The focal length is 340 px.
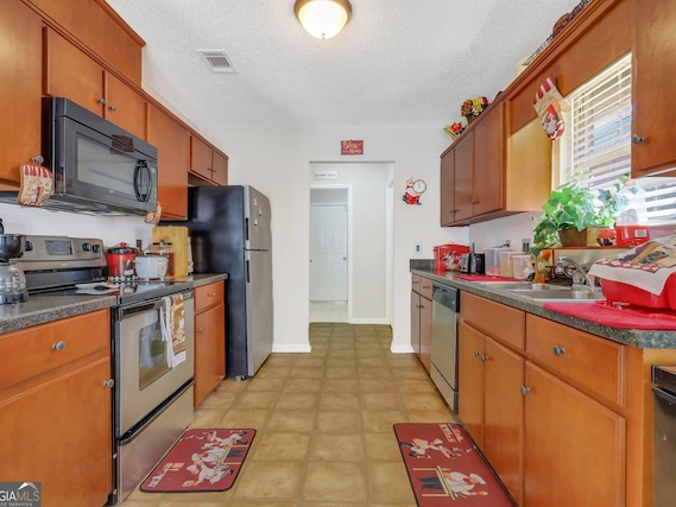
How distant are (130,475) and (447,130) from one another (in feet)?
11.2

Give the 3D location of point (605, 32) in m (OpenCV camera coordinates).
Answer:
(1.08, -0.89, 1.33)

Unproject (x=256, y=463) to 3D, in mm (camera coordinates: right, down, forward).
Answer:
(-415, 1071, 1724)

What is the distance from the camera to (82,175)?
1.53 m

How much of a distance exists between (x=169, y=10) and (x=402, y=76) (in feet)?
5.18

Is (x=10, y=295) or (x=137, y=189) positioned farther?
(x=137, y=189)

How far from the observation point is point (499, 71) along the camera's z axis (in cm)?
246

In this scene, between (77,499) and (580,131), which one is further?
(580,131)

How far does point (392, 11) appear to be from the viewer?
73.4 inches

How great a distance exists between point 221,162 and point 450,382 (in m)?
2.91

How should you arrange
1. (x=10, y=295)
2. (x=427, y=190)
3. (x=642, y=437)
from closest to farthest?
(x=642, y=437) → (x=10, y=295) → (x=427, y=190)

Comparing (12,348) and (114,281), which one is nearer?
(12,348)

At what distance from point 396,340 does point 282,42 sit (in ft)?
9.44

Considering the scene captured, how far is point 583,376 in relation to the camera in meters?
0.95

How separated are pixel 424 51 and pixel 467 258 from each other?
1.70m

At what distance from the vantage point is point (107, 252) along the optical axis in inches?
84.4

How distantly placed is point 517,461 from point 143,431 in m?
1.64

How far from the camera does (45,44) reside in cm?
143

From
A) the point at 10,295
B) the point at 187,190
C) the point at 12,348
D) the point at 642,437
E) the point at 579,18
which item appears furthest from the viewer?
the point at 187,190

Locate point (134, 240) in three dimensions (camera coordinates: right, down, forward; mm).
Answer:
(-1527, -99, 2571)

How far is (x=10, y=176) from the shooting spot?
50.3 inches

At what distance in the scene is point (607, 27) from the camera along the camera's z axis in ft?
4.32

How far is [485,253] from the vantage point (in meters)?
2.86
